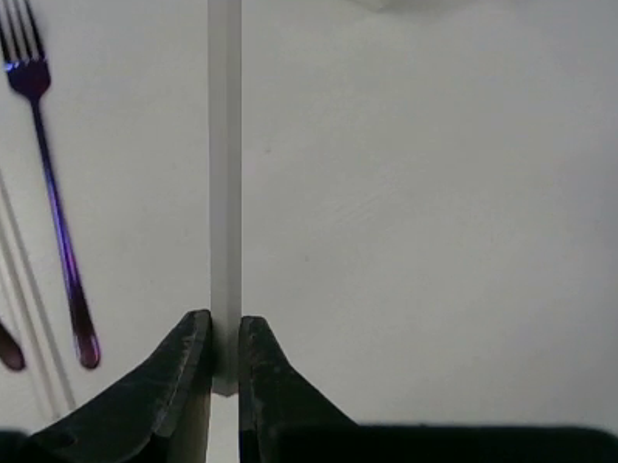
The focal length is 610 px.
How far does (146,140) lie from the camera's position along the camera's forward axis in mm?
344

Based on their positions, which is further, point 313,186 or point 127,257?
point 313,186

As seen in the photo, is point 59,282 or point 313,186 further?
point 313,186

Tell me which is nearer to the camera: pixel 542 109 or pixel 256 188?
pixel 256 188

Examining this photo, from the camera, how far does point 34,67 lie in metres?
0.332

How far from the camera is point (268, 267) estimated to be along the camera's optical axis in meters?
0.349

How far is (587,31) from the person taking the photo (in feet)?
1.483

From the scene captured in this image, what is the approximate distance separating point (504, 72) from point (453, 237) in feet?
0.407

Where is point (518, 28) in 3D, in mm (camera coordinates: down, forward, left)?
(-139, 435, -142)

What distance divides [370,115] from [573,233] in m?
0.155

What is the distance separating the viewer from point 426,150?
0.394m

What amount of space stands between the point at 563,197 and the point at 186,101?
25.3 cm

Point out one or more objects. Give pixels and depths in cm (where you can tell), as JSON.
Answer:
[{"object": "table", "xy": [457, 234], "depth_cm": 38.8}, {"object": "slim white plastic utensil", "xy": [222, 110]}]

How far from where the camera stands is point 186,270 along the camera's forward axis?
0.335 meters

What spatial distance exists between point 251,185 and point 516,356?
7.62 inches

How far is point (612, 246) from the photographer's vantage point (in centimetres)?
41.9

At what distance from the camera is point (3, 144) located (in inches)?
12.61

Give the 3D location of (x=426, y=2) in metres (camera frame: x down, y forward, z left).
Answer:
(-0.152, 0.418, -0.078)
